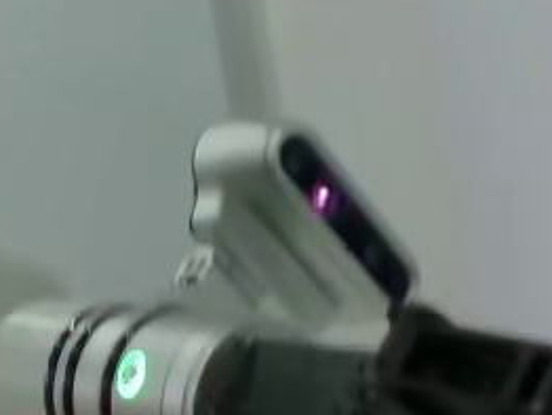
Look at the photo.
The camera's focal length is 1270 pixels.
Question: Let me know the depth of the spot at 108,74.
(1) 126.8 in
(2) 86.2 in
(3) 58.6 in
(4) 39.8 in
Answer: (3) 58.6 in

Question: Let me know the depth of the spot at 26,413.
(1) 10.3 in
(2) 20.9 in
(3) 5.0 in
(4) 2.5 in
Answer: (2) 20.9 in

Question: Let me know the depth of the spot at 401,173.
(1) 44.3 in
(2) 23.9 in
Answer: (1) 44.3 in

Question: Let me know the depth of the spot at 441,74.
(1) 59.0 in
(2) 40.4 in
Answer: (2) 40.4 in

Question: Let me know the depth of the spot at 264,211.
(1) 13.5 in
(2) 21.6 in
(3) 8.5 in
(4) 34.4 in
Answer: (2) 21.6 in

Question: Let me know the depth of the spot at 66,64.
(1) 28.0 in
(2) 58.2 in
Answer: (2) 58.2 in

